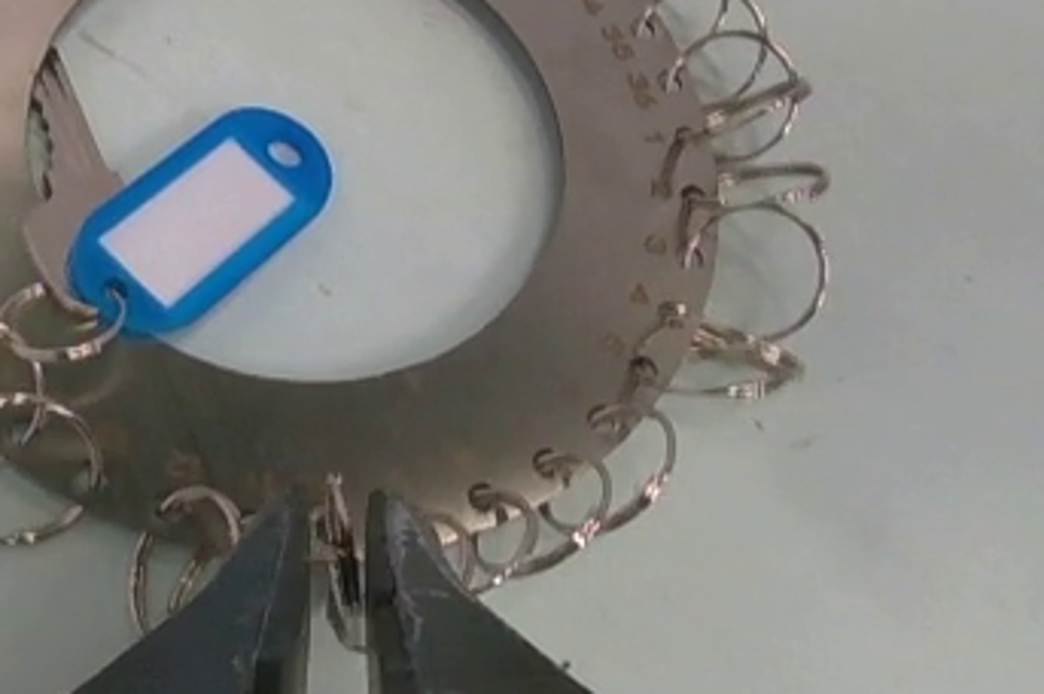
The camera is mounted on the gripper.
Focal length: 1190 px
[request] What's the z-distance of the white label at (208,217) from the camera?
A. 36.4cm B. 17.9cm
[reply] B. 17.9cm
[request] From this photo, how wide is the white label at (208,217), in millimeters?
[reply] 15mm
